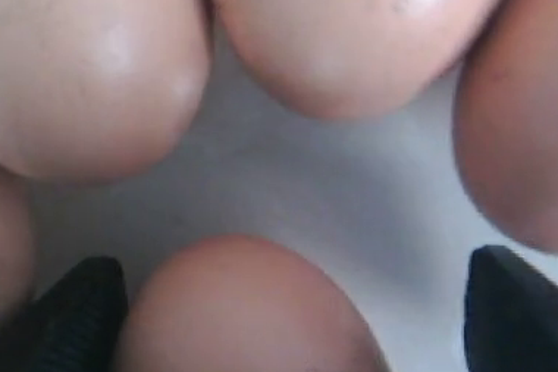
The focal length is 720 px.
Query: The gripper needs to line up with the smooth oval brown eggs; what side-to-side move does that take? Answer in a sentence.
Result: Centering the tool tip on the smooth oval brown eggs calls for a sideways translation of 0.6 cm to the left.
